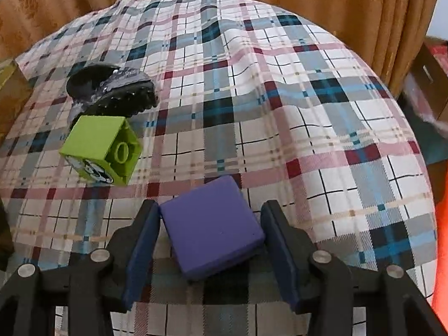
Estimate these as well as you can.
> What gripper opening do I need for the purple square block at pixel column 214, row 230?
Approx. 3.7 cm.
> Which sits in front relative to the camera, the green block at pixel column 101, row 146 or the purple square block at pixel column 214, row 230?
The purple square block.
